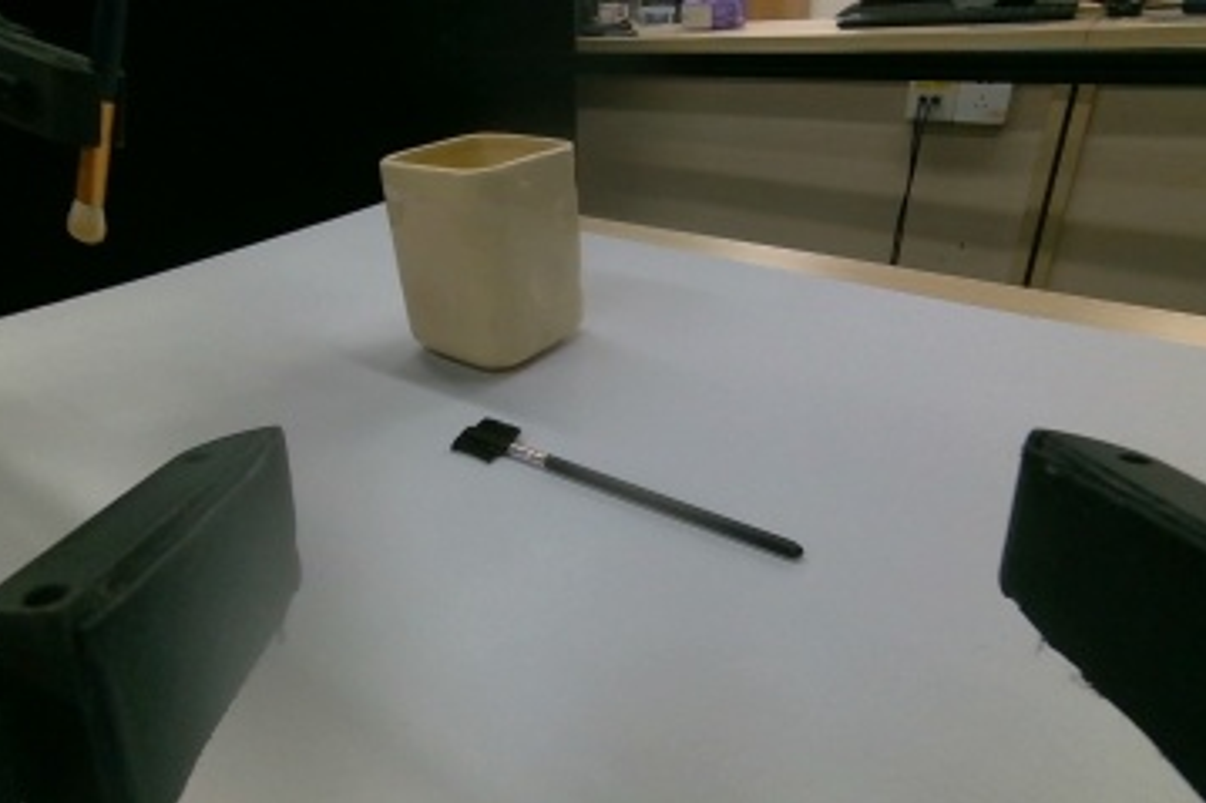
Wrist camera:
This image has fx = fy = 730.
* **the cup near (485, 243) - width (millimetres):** 98
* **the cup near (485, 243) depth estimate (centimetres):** 35.7
